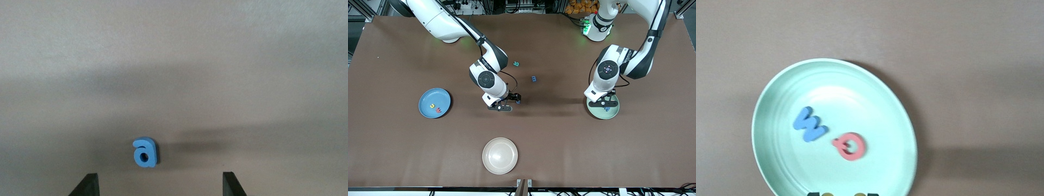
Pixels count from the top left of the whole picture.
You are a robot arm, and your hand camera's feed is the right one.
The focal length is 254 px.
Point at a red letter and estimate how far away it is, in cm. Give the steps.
Location: (849, 146)
Opposite edges: (842, 134), (860, 157)
Apparent span = √((860 - 842)² + (157 - 134)²) = 29 px
Real span ≈ 3.4 cm
Distance = focal length × real span / apparent span = 254 × 3.4 / 29 = 29.8 cm
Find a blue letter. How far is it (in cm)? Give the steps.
Location: (809, 125)
Opposite edges: (799, 113), (819, 138)
Apparent span = √((819 - 799)² + (138 - 113)²) = 32 px
Real span ≈ 3.8 cm
Distance = focal length × real span / apparent span = 254 × 3.8 / 32 = 30.2 cm
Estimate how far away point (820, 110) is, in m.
0.299
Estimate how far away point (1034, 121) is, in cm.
23.8
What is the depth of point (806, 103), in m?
0.301
